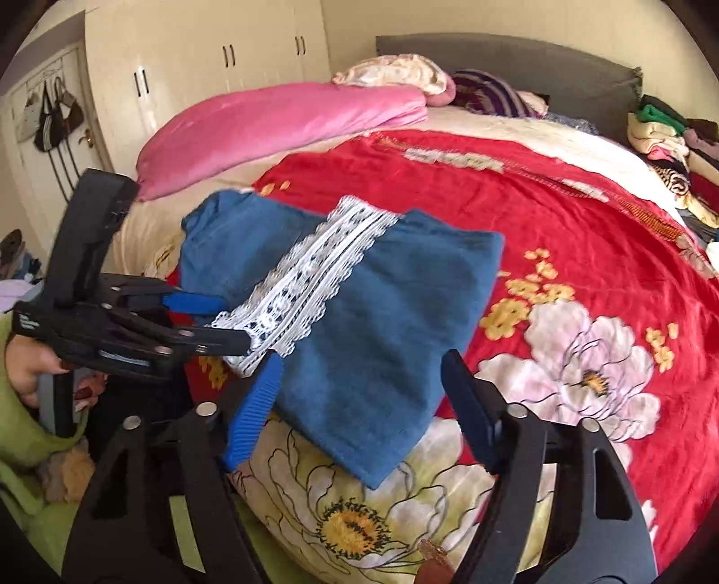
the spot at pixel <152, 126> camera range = 141.0 centimetres
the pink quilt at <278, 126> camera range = 67.7 centimetres
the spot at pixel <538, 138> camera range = 73.7 centimetres
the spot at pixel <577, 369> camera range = 14.8 centimetres
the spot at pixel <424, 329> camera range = 18.1 centimetres
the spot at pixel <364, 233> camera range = 25.2 centimetres
